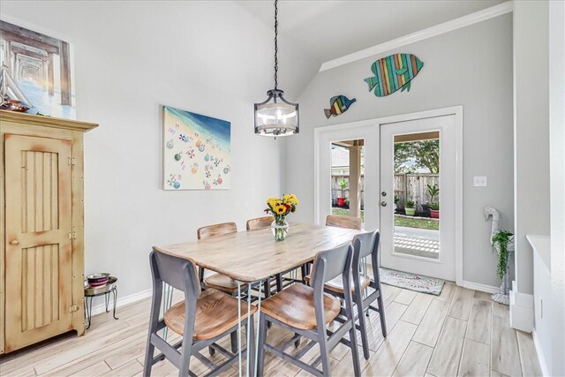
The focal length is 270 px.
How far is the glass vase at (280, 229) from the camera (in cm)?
212.3
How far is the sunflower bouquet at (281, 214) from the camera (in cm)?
211.9
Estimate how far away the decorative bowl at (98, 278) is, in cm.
230.5
